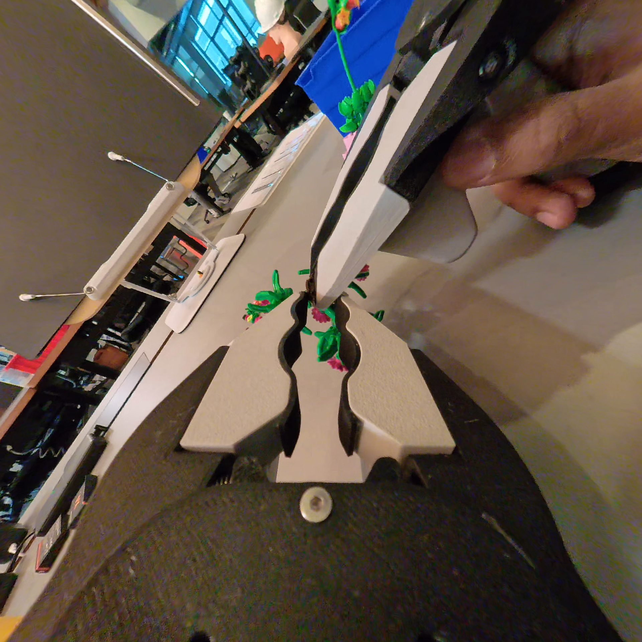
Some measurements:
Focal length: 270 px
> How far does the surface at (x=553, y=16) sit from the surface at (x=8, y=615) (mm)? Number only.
707
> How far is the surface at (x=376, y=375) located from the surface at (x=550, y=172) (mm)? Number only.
131
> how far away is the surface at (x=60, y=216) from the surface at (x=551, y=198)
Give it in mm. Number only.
550
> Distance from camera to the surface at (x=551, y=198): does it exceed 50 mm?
yes
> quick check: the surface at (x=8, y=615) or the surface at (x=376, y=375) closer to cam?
surface at (x=376, y=375)
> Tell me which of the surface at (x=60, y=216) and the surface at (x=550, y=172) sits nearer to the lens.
surface at (x=550, y=172)
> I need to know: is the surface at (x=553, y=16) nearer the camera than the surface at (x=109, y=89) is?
yes
